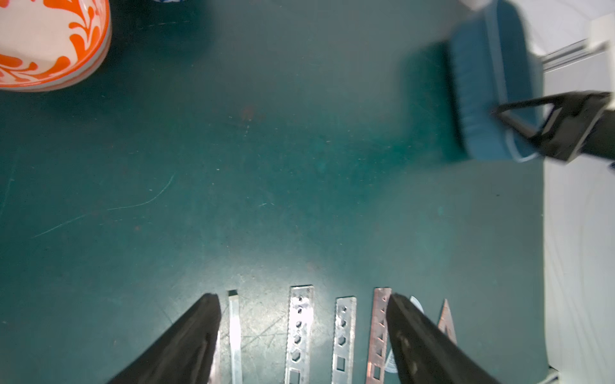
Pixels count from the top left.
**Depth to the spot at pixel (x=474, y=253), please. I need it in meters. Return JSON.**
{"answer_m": 0.403}

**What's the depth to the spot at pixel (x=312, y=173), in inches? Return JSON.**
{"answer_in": 10.7}

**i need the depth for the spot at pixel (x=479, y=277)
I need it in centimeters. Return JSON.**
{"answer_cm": 40.8}

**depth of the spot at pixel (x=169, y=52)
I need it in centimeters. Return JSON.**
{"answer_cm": 21.2}

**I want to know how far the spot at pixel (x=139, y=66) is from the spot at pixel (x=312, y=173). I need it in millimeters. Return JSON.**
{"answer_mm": 201}

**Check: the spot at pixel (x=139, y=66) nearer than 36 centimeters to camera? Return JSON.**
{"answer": true}

